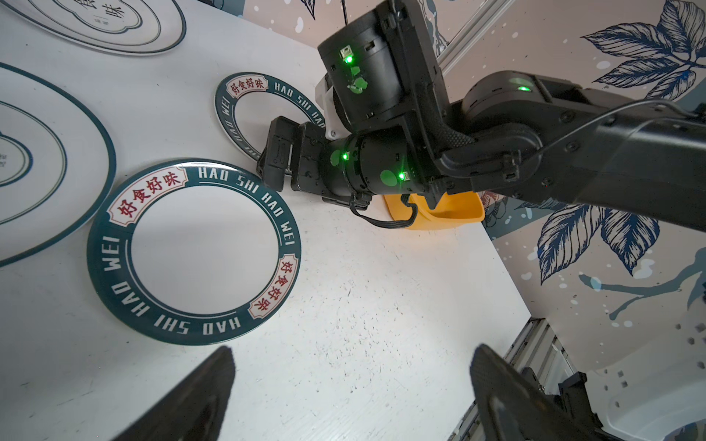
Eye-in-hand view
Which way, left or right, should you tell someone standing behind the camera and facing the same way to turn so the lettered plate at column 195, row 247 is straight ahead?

left

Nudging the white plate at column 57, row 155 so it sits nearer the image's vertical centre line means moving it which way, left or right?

right

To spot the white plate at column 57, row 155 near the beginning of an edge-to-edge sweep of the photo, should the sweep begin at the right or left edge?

left

